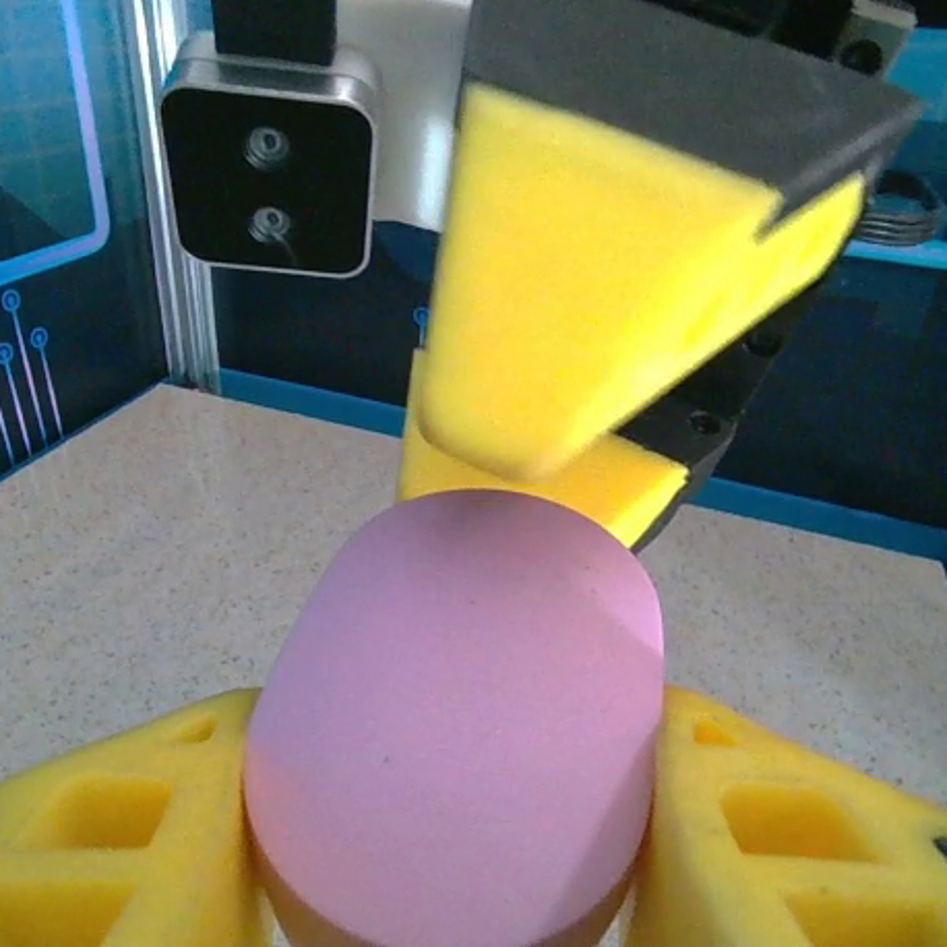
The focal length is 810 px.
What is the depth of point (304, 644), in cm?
8.4
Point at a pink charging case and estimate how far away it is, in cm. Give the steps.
Location: (457, 753)
Opposite edges: (251, 719), (660, 719)
Size in pixels = 660 - 251 = 409 px
True size ≈ 4.0 cm
Distance = focal length * true size / size in pixels = 810 * 4.0 / 409 = 7.9 cm
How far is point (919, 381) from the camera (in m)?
0.606
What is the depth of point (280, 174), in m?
0.156
